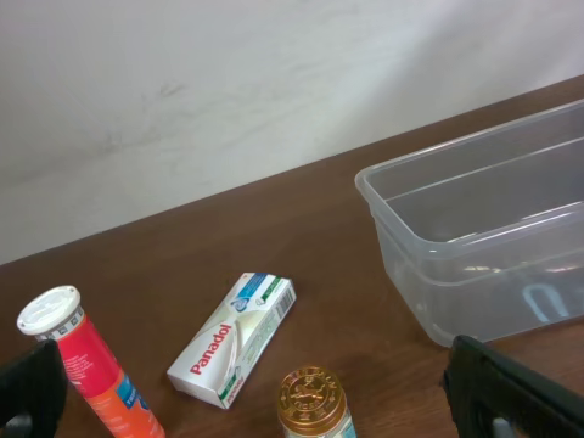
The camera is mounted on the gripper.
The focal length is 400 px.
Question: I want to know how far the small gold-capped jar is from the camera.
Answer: About 20.8 centimeters from the camera.

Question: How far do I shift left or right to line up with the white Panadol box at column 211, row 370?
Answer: Probably 3.5 centimeters left.

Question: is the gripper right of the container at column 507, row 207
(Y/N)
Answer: N

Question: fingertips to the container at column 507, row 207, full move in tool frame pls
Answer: It's 22.5 centimeters right, 7.4 centimeters down and 25.3 centimeters forward.

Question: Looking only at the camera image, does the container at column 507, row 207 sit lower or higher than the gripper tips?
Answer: In the camera image, the container at column 507, row 207 appears higher than the gripper tips.

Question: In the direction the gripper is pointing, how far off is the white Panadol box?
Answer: 13.9 centimeters forward.

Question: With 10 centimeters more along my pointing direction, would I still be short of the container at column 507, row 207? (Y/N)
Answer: Y

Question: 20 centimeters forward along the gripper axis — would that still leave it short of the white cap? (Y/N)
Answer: N

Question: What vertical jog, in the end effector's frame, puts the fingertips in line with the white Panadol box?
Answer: Shift 15.3 centimeters down to line up.

